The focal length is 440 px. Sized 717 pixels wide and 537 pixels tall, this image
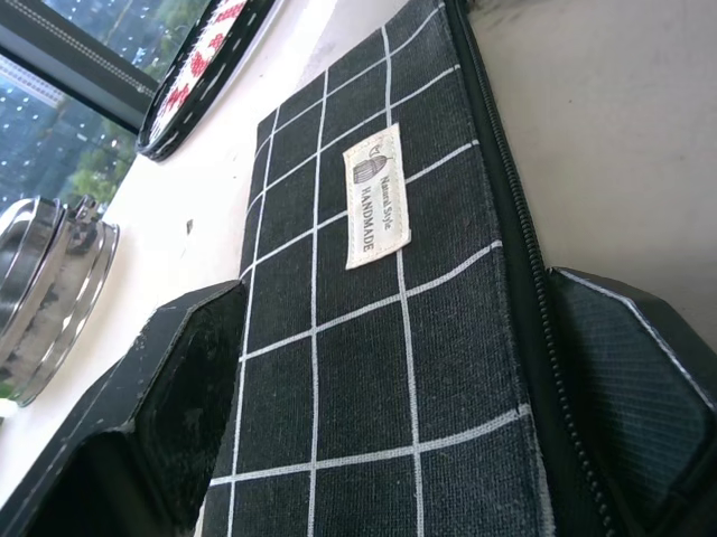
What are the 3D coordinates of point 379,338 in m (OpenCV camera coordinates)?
(0.005, 0.018, 0.116)

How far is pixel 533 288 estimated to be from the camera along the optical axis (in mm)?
94

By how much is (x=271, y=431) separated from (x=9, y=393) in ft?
1.310

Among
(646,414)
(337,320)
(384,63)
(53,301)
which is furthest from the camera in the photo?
(53,301)

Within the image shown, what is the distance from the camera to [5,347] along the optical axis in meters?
0.377

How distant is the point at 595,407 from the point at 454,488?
3.0cm

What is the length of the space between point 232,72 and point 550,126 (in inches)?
13.67

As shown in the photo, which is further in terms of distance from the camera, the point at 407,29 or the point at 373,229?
the point at 407,29

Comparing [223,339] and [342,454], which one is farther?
[342,454]

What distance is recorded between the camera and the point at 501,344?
0.292ft

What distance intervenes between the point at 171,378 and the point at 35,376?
1.315 ft

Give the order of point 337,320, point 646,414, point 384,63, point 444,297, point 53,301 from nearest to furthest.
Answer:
point 646,414, point 444,297, point 337,320, point 384,63, point 53,301

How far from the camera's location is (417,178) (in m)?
0.132

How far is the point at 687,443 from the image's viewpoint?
5.8 centimetres

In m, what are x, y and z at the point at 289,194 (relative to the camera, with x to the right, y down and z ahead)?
(-0.029, -0.032, 0.184)

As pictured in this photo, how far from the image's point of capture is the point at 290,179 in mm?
189

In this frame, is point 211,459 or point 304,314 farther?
point 304,314

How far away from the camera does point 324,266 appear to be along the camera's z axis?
5.73 inches

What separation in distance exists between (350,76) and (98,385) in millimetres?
172

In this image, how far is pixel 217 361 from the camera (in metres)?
0.080

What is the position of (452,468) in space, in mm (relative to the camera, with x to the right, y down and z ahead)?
(18, 39, 85)

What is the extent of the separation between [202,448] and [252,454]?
0.062 meters

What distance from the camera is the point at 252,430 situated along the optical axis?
13.3cm
